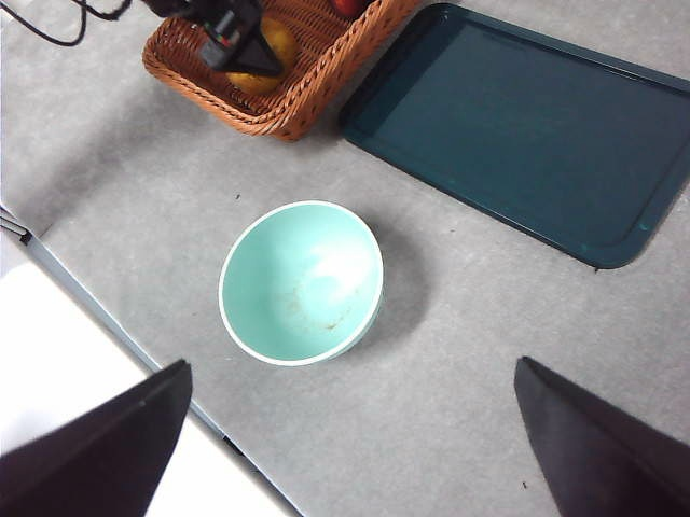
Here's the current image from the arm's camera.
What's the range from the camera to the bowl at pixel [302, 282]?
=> 0.392 metres.
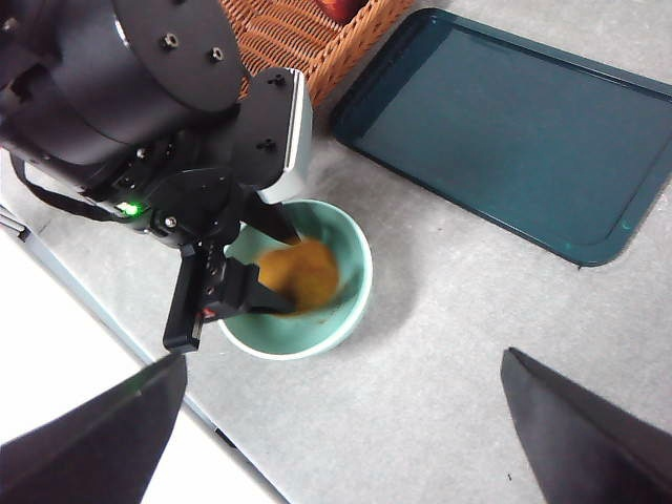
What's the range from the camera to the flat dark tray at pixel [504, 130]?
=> 0.393 metres.
